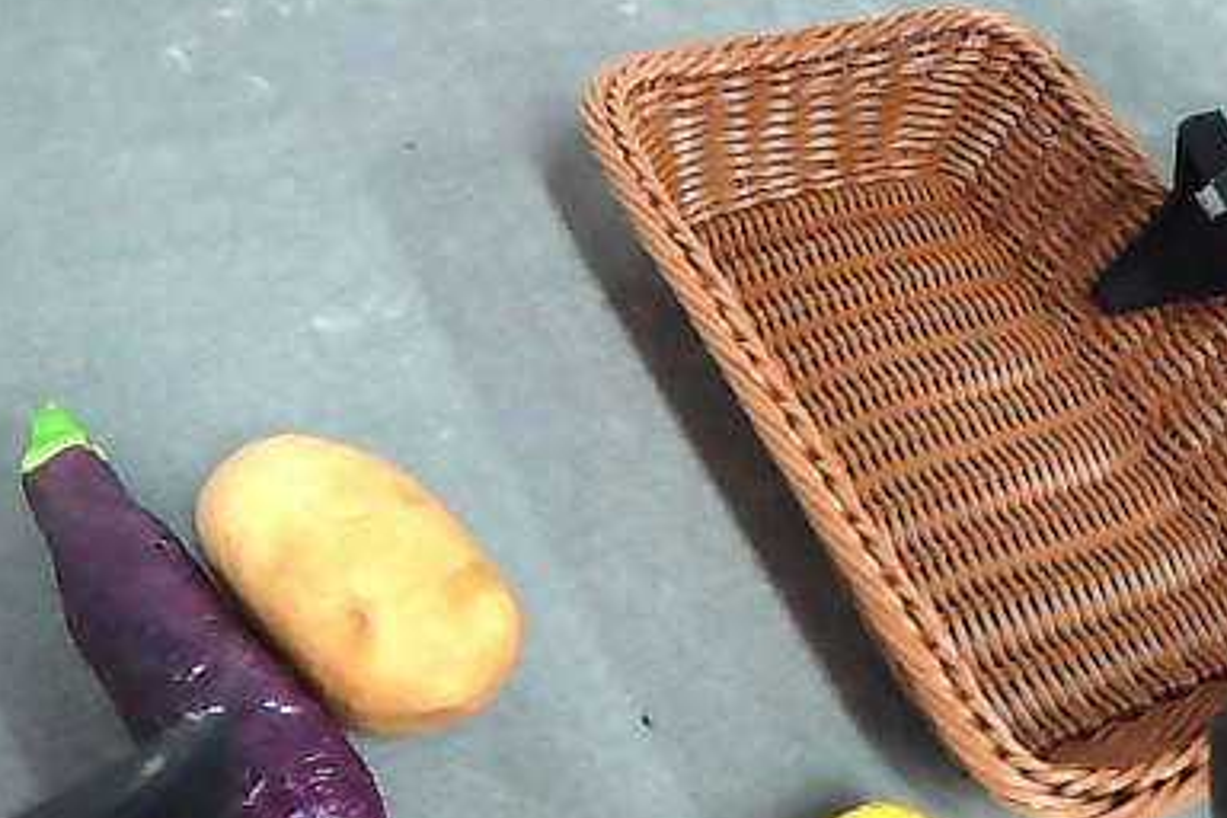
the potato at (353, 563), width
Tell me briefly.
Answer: It measures about 55 mm.
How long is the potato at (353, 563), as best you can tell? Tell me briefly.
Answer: Best guess, 92 mm.
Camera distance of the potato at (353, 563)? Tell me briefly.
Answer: Roughly 364 mm from the viewpoint.
